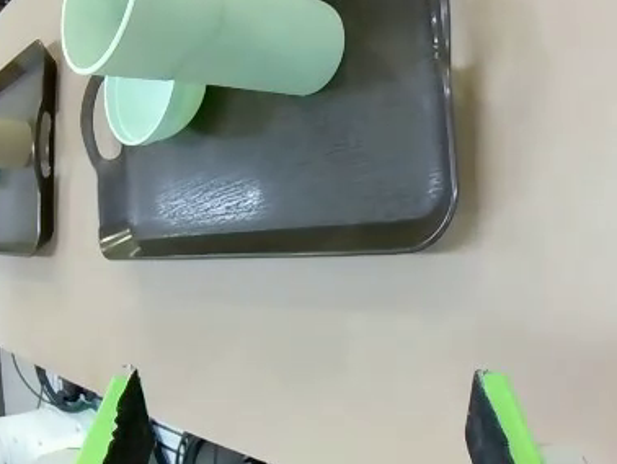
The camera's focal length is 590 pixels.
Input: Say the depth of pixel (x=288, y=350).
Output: The depth is 41.6 cm.
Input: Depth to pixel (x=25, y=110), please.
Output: It's 76.9 cm away.
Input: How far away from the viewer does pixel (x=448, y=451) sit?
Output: Approximately 32.7 cm.
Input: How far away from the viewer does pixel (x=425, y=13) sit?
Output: Its depth is about 32.4 cm.
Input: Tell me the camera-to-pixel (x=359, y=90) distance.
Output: It's about 35.9 cm away.
